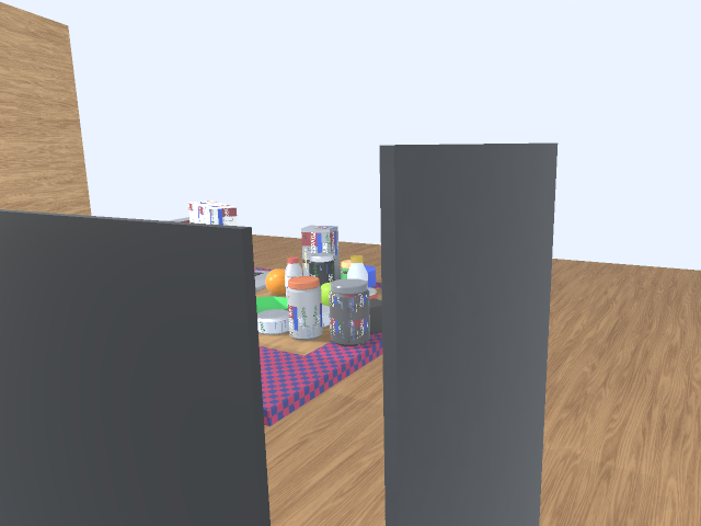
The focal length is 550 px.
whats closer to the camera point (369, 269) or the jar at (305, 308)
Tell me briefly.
Closer: the jar at (305, 308)
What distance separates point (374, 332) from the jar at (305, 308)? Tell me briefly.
Approximately 0.162 m.
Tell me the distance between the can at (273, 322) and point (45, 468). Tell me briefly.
My estimate is 0.603 m.
